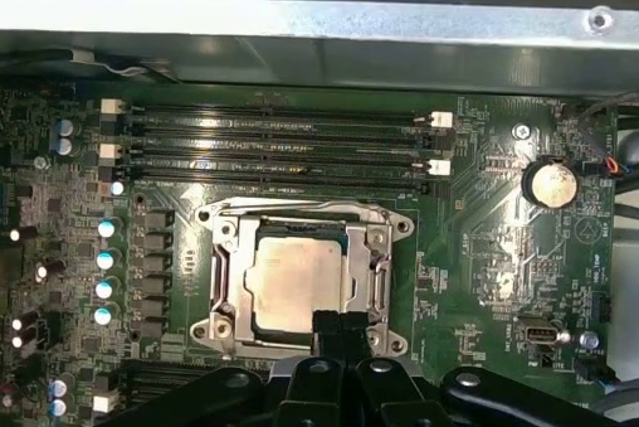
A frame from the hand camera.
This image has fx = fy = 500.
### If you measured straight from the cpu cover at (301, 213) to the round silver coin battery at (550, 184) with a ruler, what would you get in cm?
~11.3 centimetres

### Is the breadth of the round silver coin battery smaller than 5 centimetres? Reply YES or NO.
YES

